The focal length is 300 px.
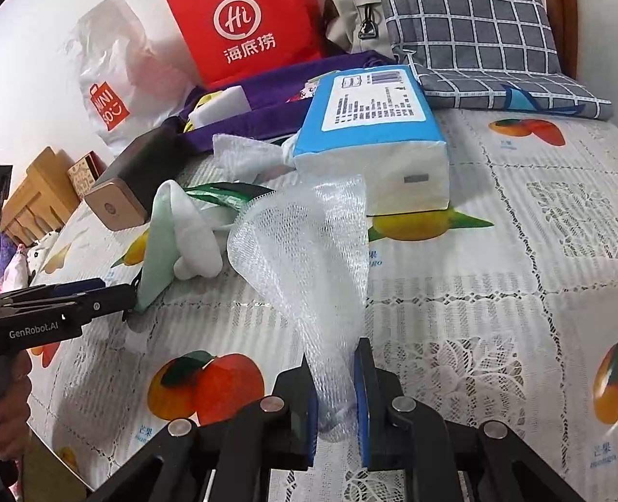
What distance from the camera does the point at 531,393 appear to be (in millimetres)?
92

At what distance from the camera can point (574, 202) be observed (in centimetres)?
14.9

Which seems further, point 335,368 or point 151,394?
point 151,394

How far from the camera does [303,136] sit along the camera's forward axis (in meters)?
0.177

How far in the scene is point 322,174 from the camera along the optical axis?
173mm

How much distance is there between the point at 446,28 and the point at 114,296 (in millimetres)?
481

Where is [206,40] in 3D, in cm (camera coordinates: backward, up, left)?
(-41.3, 37.5, 19.1)

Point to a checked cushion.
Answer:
(466,19)

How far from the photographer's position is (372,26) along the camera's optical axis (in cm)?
36.2

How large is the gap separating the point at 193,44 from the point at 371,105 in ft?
1.475

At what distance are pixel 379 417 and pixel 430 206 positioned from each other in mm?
146

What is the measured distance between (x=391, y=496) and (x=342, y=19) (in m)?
0.567

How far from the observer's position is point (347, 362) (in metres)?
0.099

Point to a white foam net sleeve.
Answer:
[304, 251]

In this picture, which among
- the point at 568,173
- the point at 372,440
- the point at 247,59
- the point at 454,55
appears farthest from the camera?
the point at 247,59

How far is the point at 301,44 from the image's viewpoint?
1.343 ft

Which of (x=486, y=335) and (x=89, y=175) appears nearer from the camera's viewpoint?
(x=486, y=335)

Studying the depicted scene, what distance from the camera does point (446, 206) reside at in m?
0.177

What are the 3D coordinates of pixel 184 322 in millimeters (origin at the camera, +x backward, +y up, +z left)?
(-182, -45, 83)
